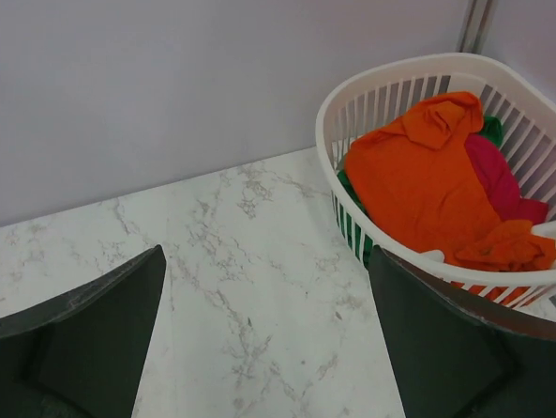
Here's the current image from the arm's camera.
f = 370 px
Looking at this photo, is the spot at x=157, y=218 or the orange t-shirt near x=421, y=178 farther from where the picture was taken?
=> The spot at x=157, y=218.
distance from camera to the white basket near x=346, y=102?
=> 58.8 cm.
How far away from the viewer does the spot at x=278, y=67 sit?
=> 58.8 cm.
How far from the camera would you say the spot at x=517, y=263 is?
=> 43.6 cm.
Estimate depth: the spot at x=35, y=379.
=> 6.8 cm.
